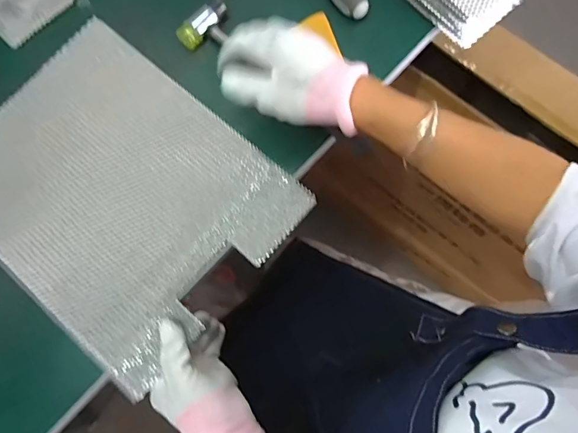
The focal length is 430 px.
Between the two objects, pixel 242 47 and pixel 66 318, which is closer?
pixel 242 47

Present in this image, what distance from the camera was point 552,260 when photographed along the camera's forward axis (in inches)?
12.85

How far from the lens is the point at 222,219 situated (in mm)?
439

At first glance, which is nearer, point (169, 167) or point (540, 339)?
point (540, 339)

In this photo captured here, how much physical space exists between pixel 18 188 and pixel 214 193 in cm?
19.6

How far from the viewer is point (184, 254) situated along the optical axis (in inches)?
16.99

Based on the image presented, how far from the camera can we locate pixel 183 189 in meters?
0.447

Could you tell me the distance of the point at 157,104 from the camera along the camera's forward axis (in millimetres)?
465

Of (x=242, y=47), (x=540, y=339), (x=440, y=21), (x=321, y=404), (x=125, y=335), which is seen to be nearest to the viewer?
(x=540, y=339)

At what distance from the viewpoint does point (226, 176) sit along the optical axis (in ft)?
1.455

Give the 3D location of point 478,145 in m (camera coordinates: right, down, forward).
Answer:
(0.152, -0.057, 0.341)

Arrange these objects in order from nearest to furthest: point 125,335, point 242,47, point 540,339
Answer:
point 540,339 < point 242,47 < point 125,335

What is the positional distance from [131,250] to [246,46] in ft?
0.746

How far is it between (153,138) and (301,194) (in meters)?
0.170

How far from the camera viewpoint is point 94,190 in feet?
1.460

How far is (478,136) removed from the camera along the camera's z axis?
0.339 metres

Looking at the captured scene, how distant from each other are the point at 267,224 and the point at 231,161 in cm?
7.6

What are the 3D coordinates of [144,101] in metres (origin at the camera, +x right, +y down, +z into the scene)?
(-0.156, -0.125, 0.467)

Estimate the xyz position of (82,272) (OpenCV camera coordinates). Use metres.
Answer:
(-0.200, 0.054, 0.427)

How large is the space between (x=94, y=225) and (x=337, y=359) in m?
0.357

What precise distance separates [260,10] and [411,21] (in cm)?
17.1

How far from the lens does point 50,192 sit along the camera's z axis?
1.449 ft

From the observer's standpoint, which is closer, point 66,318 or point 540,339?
point 540,339
